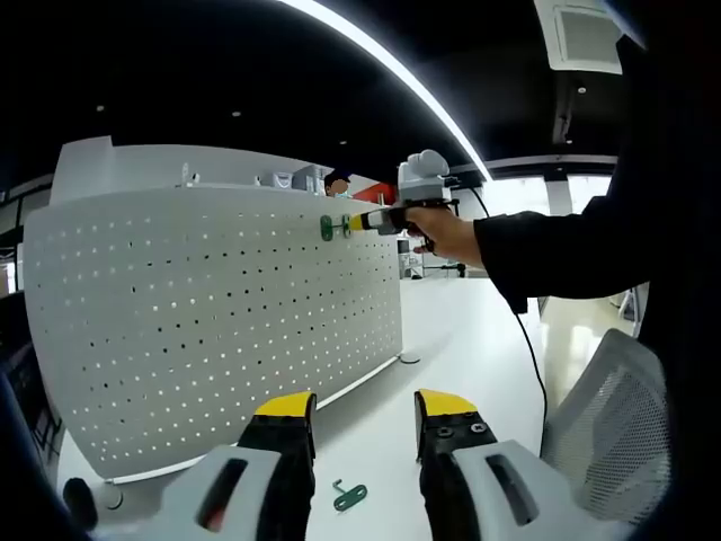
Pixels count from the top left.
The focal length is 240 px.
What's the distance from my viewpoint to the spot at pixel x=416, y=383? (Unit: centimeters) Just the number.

44.3

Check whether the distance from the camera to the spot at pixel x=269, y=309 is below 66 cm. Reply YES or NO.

YES.

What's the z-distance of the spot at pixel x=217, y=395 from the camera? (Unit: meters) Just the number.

0.250

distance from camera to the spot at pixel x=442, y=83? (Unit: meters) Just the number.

1.973

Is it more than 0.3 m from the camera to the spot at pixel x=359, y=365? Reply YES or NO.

YES.

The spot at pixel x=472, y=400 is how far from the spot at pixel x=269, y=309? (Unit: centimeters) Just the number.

37.0

